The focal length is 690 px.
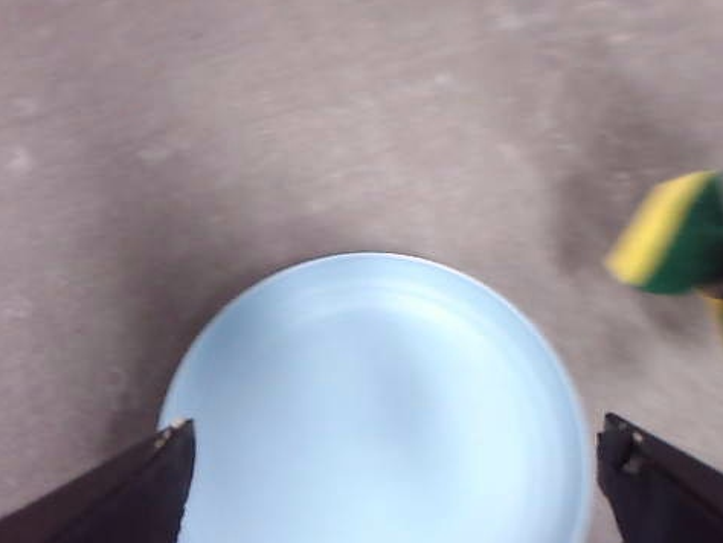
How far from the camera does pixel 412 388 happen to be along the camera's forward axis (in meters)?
0.358

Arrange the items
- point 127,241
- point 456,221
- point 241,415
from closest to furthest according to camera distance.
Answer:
point 241,415 < point 127,241 < point 456,221

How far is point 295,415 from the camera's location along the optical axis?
345 millimetres

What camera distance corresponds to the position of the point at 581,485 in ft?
1.114

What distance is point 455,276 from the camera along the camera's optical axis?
370 mm

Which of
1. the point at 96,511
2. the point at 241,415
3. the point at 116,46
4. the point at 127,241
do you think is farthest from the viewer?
the point at 116,46

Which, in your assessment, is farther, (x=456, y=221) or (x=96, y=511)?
(x=456, y=221)

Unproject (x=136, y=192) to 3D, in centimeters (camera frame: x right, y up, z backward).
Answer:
(-12.6, 4.4, -39.9)

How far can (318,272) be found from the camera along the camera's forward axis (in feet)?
1.188

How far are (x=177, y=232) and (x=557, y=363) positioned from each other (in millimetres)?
219

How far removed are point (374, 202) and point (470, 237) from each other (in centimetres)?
6.1

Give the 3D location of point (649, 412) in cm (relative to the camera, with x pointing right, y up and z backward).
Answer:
(15.8, -7.8, -37.2)

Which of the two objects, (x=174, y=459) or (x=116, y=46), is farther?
(x=116, y=46)

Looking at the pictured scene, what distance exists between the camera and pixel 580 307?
1.302 feet

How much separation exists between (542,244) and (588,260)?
2.9 centimetres

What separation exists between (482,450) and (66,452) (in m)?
0.201

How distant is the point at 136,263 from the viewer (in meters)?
0.379

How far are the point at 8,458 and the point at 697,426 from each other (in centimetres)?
35.1

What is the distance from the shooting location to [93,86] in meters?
0.427

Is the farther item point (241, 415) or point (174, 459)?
point (241, 415)

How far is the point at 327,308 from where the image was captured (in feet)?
1.208

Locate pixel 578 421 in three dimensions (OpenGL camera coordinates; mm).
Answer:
(112, -78, -350)

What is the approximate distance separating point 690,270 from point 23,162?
0.356 meters
